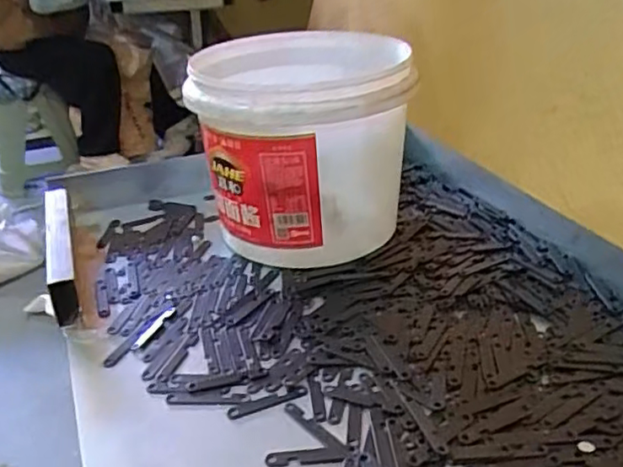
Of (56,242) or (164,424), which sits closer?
(164,424)

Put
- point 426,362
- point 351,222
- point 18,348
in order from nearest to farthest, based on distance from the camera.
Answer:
1. point 426,362
2. point 351,222
3. point 18,348

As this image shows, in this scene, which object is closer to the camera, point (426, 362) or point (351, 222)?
point (426, 362)

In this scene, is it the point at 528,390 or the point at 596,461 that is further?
the point at 528,390

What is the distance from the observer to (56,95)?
90.56 inches

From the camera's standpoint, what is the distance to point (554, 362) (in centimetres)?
40.5

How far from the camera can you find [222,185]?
0.507 metres

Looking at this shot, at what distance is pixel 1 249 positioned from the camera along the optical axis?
1.920m

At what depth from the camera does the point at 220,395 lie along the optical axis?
0.388 meters

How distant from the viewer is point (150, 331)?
0.445m

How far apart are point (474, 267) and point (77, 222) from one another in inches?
14.98

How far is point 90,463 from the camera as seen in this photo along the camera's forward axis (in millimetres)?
339

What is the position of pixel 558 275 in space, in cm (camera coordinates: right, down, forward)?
(19.4, 3.3, 49.1)

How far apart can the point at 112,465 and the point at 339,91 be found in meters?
0.282

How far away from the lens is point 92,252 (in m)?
0.550

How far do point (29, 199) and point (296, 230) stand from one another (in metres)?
2.206

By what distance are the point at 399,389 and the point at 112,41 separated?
241.4 cm

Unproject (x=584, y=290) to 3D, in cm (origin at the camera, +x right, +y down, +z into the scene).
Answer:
(20.6, 4.3, 47.2)

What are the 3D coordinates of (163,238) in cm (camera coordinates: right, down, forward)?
(-13.5, 0.5, 56.4)

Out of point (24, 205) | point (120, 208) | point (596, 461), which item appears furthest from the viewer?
point (24, 205)

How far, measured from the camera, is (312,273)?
508 mm

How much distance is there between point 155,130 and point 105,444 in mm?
2479

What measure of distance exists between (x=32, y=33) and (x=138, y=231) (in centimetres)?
201.0
